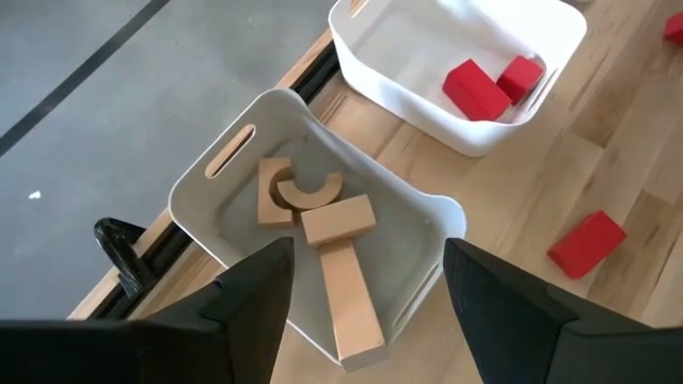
To put the red brick located at (520,78) where the plain wood block located at (343,220) is, should it go right or left in the photo? Format: JSON
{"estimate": "left"}
Does the plain wood block located at (343,220) have a width smaller than 7 centimetres? Format: JSON
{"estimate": true}
Locate the red block located at (589,243) first; is the plain wood block located at (343,220) on its left or right side in the image? Format: JSON
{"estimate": "left"}
What horizontal direction, left or right, takes the plain wooden half-round block located at (302,201) to the red brick located at (520,78) in this picture? Format: JSON
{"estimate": "right"}
Up or down in the image: which way must the plain wooden half-round block located at (302,201) move to reach the red brick located at (520,78)? Format: JSON
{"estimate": "up"}
